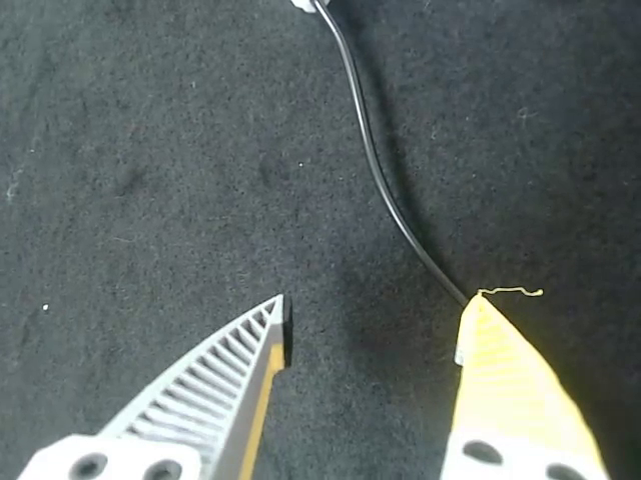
How far off is the spot at pixel (224, 182) from whoever took this picture?
Answer: About 0.162 metres.
depth of the spot at pixel (185, 247)
Answer: About 0.165 metres.
What margin of depth does the spot at pixel (280, 22) have over the spot at pixel (639, 115)?
Answer: About 0.035 metres.
